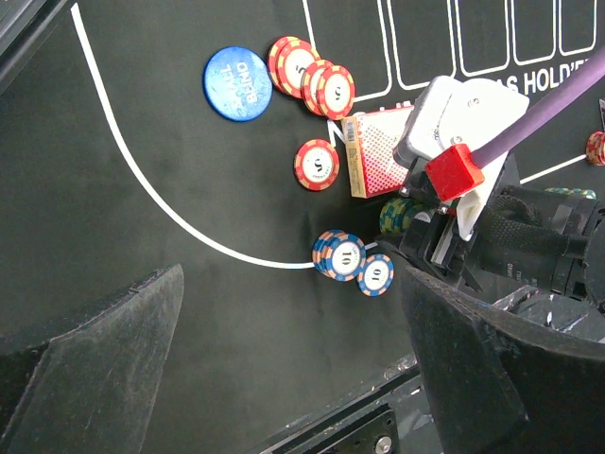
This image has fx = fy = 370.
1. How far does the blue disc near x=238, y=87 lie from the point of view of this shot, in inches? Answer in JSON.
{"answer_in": 10.0}
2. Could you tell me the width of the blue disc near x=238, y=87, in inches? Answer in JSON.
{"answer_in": 1.9}
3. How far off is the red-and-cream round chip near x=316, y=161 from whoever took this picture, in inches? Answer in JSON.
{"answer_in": 11.5}
